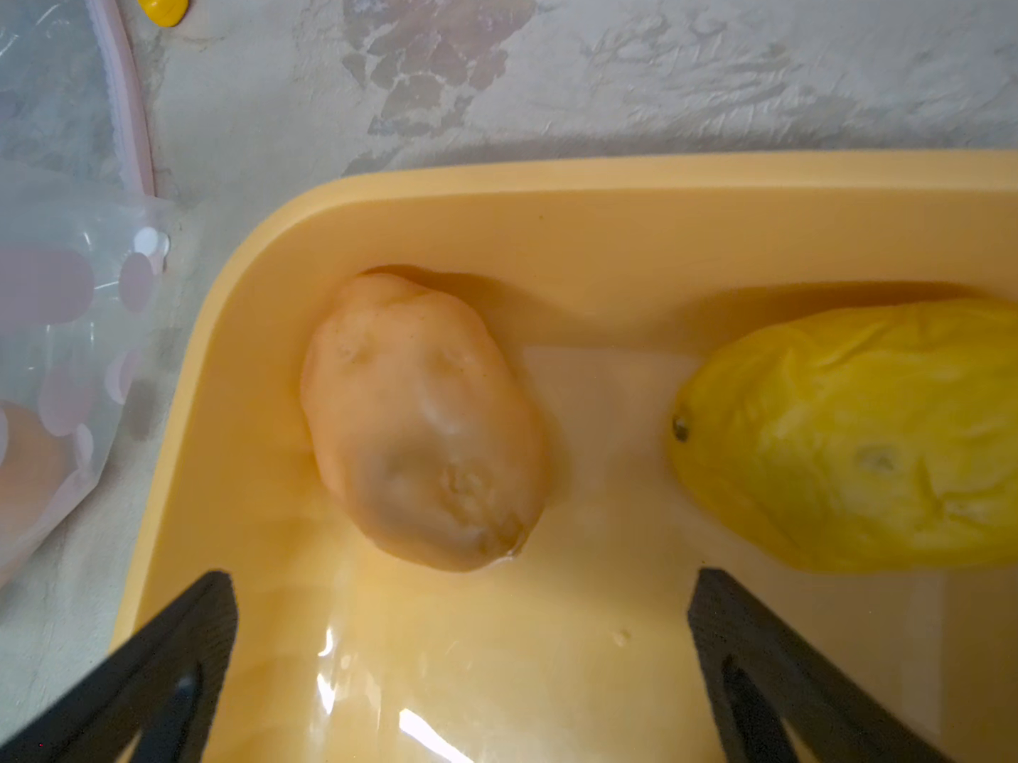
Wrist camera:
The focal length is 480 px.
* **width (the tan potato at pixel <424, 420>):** 6.3 cm
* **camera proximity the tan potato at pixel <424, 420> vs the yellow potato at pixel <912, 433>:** The yellow potato
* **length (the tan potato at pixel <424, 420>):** 9.1 cm
